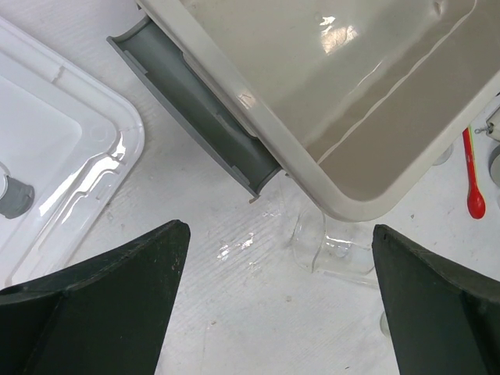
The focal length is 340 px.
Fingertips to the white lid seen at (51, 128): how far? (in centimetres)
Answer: 21.5
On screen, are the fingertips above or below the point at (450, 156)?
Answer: below
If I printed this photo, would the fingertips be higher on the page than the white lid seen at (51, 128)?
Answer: no
